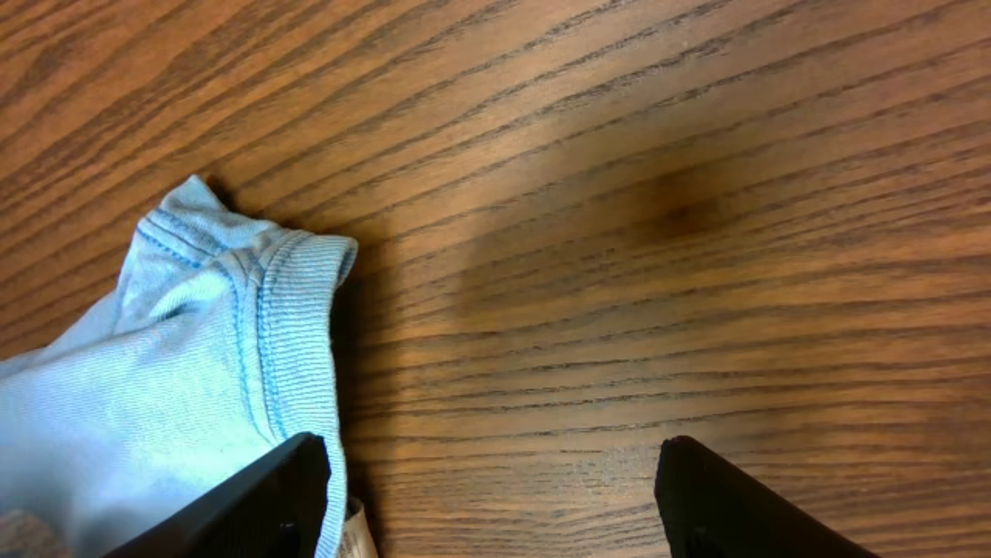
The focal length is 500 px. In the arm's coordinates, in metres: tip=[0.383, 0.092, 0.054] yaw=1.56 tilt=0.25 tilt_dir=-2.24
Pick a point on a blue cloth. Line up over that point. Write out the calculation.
Blue cloth: pixel (183, 378)
Going straight down, the gripper lands at: (532, 338)
Error right in the image: about -0.102 m
Error up in the image: about -0.011 m
Image right, in the arm's axes = (cos(yaw), sin(yaw)) = (cos(1.56), sin(1.56)) = (0.011, 1.000)
Image up, in the arm's axes = (-sin(yaw), cos(yaw)) = (-1.000, 0.011)
Move = error right * image right + error up * image up = -0.102 * (0.011, 1.000) + (-0.011) * (-1.000, 0.011) = (0.010, -0.102) m
Target = tip + move = (0.383, 0.092) + (0.010, -0.102) = (0.393, -0.010) m
Distance to move = sqrt(0.010^2 + (-0.102)^2) = 0.102 m
Lined up to begin with (within 0.02 m)? 0.102 >= 0.02, so no
